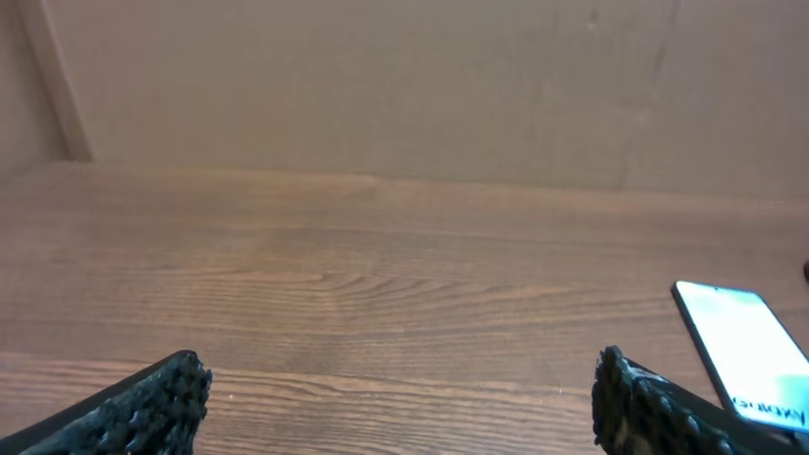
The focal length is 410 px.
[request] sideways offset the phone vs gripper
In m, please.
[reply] right 0.271
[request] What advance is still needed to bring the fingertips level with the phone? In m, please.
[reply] 0.169
